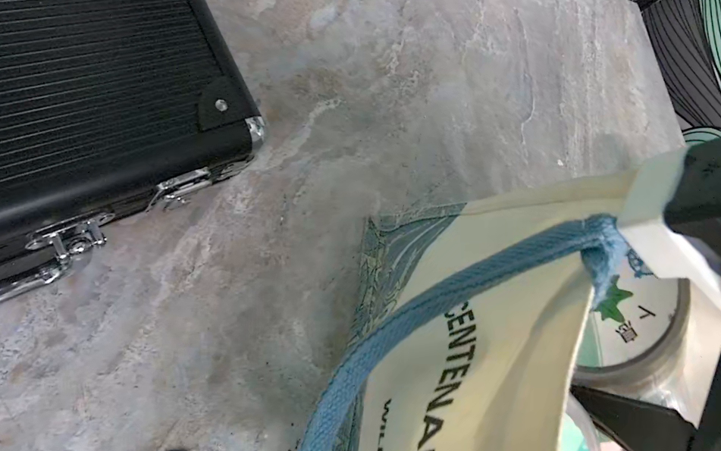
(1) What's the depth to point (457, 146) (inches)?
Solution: 18.1 in
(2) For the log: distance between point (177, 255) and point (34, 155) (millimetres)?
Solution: 96 mm
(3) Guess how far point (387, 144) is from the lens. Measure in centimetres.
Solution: 42.3 cm
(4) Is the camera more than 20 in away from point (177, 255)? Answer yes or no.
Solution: no
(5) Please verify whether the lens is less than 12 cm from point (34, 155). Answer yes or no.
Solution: no
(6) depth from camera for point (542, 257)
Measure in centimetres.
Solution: 17.6 cm
